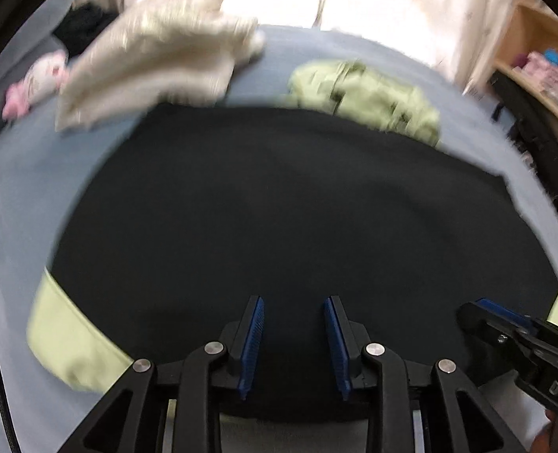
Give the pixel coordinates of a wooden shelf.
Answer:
(548, 74)

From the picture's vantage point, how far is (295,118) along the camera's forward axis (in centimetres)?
23.1

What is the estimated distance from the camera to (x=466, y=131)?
36.9 centimetres

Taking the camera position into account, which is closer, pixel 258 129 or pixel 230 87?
pixel 258 129

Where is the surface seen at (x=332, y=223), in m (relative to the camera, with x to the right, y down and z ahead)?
(0.036, -0.002, 0.162)

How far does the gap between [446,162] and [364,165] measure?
136mm

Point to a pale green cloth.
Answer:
[68, 342]

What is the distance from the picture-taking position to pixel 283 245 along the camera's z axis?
149 mm

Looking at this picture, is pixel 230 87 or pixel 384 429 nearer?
pixel 384 429

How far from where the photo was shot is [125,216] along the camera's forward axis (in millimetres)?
149

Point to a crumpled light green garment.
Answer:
[367,94]

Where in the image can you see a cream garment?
(154,51)

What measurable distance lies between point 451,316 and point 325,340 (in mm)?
98

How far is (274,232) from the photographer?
0.505 ft

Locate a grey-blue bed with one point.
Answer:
[25,196]

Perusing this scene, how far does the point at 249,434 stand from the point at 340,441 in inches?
1.80

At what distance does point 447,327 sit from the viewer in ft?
0.410

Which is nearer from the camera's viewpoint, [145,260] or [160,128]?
[145,260]

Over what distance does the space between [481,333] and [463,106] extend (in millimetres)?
710

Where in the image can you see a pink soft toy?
[36,82]

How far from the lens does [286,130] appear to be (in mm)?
218

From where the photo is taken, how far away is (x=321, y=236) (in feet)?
0.510

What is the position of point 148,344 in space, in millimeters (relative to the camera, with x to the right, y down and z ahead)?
(-71, 62, 105)
